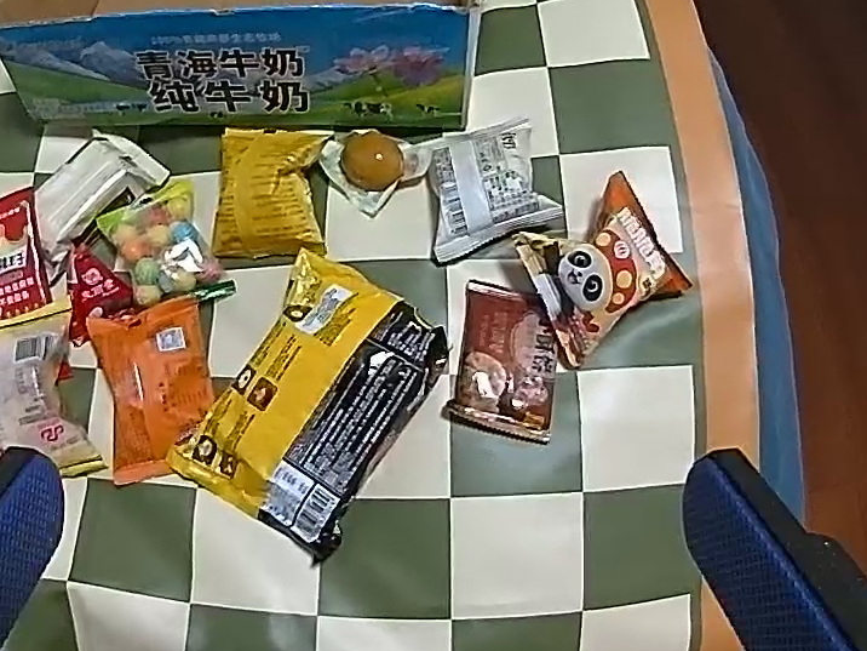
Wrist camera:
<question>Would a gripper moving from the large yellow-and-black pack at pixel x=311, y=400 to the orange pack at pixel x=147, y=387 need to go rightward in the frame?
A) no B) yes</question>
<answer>A) no</answer>
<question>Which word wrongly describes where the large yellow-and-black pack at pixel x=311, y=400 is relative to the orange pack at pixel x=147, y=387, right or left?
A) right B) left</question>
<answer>B) left</answer>
